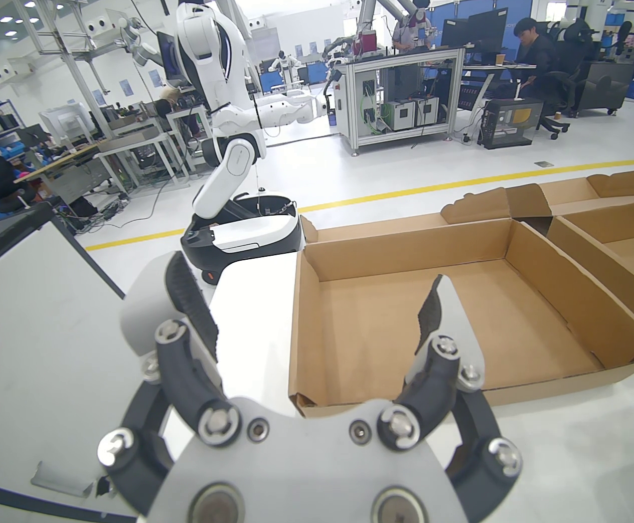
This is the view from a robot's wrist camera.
Query: how far is it the surface at (59, 149) to the surface at (352, 52)
Round it.
Result: approx. 3.8 meters
Query: Taking depth into account, what's the distance between the surface at (374, 186) and the surface at (434, 65)? Round it.
Result: approx. 1.9 meters
Query: I'd like the distance from the camera to the surface at (239, 350). Round it.
Result: approx. 0.3 meters
Query: which of the surface at (415, 196) and the surface at (356, 131) does the camera see from farther away
Result: the surface at (356, 131)
Query: From this vantage point, how far off is the surface at (352, 52)? Round it.
Result: approx. 2.7 meters
Query: what depth is the surface at (59, 149) at
Round it.
Result: approx. 2.7 meters
Query: Distance of the surface at (434, 65) from camera < 3.9 meters? Answer yes or no.
Result: yes
